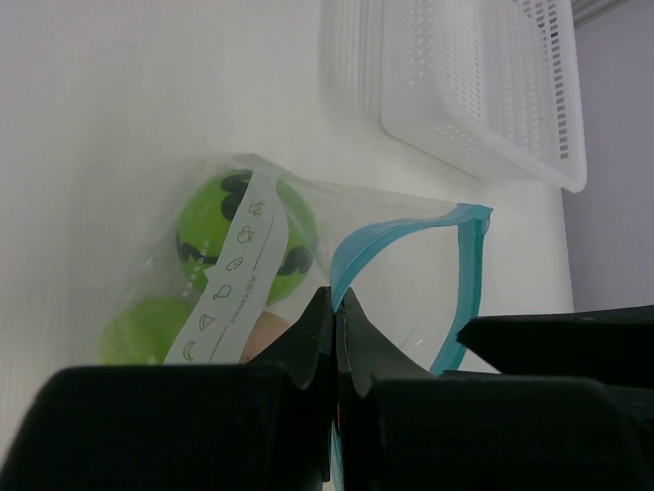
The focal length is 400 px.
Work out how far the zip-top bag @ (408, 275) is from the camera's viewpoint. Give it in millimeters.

approximately 396 mm

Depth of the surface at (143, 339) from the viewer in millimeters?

approximately 229 mm

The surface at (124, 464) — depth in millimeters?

approximately 30 mm

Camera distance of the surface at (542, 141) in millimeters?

approximately 476 mm

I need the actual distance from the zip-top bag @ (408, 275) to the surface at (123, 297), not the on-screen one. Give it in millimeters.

approximately 256 mm

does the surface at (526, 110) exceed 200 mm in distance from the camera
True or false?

true

